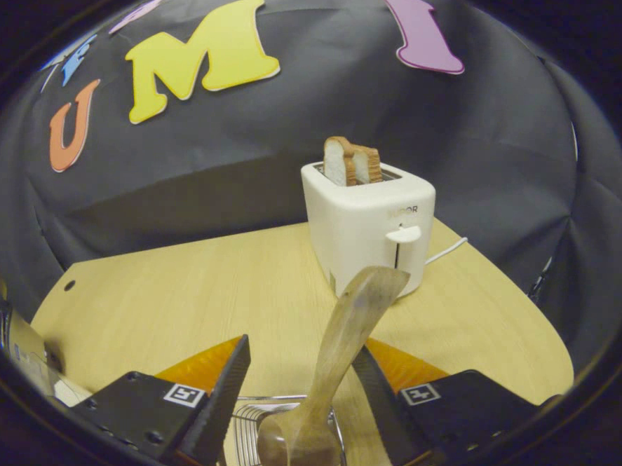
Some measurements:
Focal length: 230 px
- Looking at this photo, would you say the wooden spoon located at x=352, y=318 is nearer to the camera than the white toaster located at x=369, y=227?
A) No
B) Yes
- B) Yes
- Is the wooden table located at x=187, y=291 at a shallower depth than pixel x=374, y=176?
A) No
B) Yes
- A) No
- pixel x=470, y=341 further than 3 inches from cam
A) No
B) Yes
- B) Yes
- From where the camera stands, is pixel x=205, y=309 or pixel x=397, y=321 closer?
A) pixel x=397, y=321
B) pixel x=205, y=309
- A) pixel x=397, y=321
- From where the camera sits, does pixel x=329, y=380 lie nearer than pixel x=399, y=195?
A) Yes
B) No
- A) Yes
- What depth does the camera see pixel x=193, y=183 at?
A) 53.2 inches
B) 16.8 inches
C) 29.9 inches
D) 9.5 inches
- B) 16.8 inches
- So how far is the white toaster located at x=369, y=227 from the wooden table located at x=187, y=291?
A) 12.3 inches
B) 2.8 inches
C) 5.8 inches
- A) 12.3 inches
